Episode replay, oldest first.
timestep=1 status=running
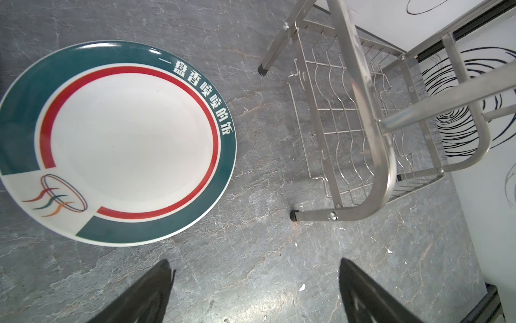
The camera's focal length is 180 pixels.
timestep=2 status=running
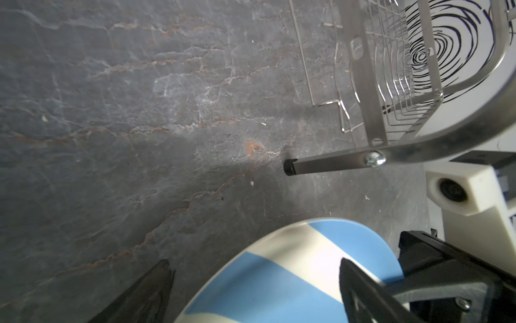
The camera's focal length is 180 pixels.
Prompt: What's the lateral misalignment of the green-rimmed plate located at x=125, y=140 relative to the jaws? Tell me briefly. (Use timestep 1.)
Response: Just about 13.9cm left.

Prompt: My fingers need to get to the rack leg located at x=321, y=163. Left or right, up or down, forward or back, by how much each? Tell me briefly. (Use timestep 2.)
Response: About 5.5cm right, 2.1cm up and 7.1cm forward.

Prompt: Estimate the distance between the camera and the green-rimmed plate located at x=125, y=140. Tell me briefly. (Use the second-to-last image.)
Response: I'd say 19.5cm.

